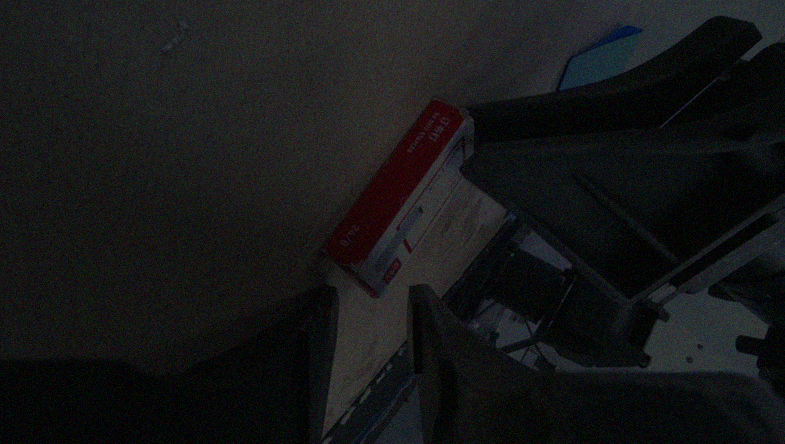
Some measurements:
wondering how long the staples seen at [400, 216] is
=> 7.0 centimeters
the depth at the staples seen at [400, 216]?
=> 13.4 centimeters
